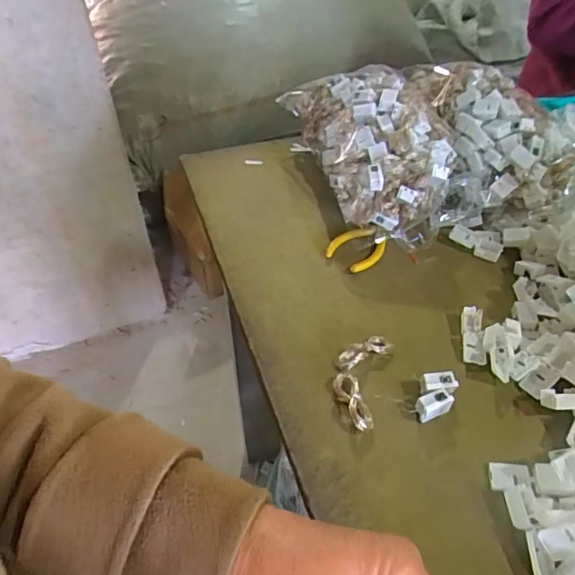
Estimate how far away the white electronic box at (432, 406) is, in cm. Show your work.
Opposite edges: (415, 412), (453, 396)
Real size ≈ 3.2 cm
Size in pixels = √((453 - 415)² + (412 - 396)²) = 41 px
Focal length ≈ 490 px
Distance from the camera = focal length · real size / size in pixels = 490 · 3.2 / 41 = 38.2 cm
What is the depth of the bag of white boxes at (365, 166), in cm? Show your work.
Opposite edges: (377, 64), (377, 235)
Real size ≈ 19.6 cm
Size in pixels = 235 - 64 = 171 px
Distance from the camera = focal length · real size / size in pixels = 490 · 19.6 / 171 = 56.2 cm
